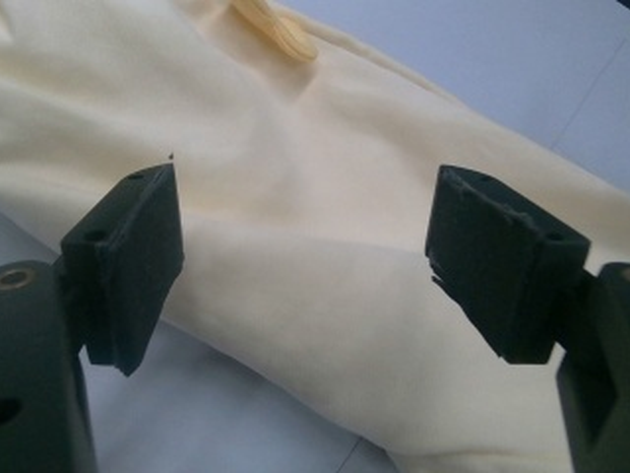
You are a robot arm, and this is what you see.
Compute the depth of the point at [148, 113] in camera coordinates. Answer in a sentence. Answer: The point at [148, 113] appears at a camera distance of 15.8 centimetres.
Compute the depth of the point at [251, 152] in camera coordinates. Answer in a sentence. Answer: The point at [251, 152] appears at a camera distance of 17.0 centimetres.
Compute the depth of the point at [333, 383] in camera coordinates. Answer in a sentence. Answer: The point at [333, 383] appears at a camera distance of 13.5 centimetres.
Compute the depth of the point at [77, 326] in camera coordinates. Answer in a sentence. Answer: The point at [77, 326] appears at a camera distance of 7.2 centimetres.
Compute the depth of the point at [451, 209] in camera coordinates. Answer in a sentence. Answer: The point at [451, 209] appears at a camera distance of 10.5 centimetres.
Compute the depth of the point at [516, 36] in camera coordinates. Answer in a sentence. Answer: The point at [516, 36] appears at a camera distance of 31.6 centimetres.
